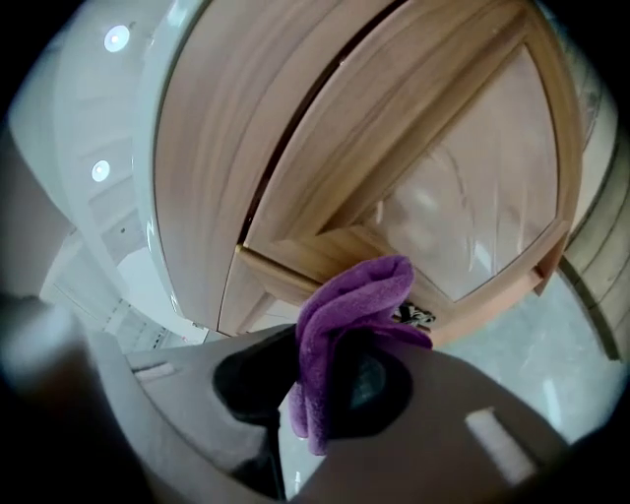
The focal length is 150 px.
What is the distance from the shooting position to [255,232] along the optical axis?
8.4 centimetres

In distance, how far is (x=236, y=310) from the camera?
16.3 centimetres

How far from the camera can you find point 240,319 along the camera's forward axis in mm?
183

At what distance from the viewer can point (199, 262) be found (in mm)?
107

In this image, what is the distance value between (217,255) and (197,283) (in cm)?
6.7

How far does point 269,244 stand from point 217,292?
0.10m

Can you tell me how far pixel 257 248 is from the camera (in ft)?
0.30

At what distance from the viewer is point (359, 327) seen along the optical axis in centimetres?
7.9

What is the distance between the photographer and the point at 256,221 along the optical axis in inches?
3.13

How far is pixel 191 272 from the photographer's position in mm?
118

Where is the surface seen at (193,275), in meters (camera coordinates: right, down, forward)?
(-0.121, 0.024, 0.121)

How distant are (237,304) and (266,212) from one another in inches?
5.02

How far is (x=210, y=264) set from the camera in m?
0.11

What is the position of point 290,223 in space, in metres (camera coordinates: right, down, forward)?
(-0.014, -0.014, 0.079)

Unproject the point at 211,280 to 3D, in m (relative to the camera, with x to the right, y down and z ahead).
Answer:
(-0.099, 0.028, 0.122)

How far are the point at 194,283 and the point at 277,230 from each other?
5.07 inches
